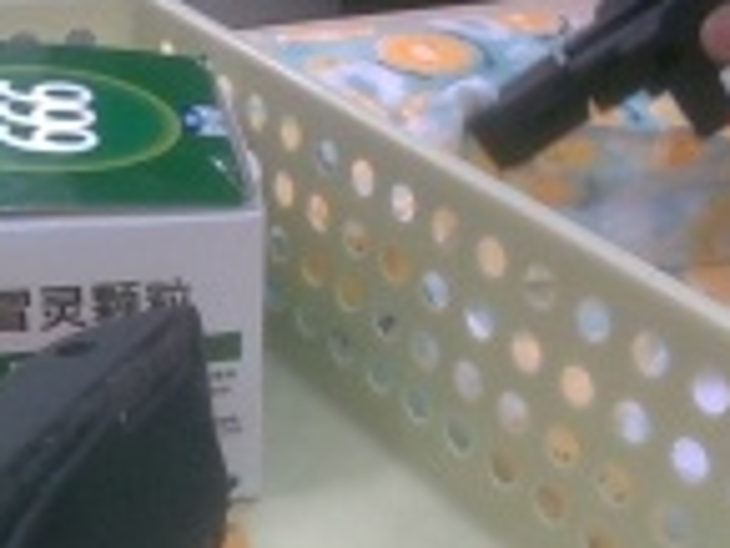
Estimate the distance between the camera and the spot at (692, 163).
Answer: 16.6 in
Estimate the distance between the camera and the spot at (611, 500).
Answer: 8.7 in
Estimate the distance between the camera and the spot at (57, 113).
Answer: 10.1 in
